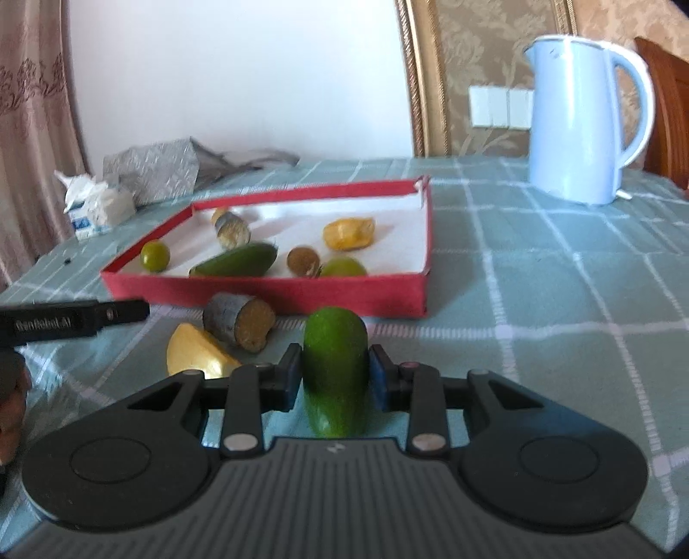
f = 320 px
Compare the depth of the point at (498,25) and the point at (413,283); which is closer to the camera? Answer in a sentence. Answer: Of the point at (413,283) and the point at (498,25), the one nearer the lens is the point at (413,283).
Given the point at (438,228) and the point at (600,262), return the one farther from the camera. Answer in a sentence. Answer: Between the point at (438,228) and the point at (600,262), the greater distance from the camera belongs to the point at (438,228).
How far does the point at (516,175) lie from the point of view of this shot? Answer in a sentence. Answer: In camera coordinates, the point at (516,175) has a depth of 43.6 centimetres.
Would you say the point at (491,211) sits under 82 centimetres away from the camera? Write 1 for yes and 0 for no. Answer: 1
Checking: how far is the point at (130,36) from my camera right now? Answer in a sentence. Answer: Along the camera's viewing axis, the point at (130,36) is 69.3 centimetres out.
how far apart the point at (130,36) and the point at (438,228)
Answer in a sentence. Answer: As the crow flies, the point at (130,36) to the point at (438,228) is 116.2 centimetres.
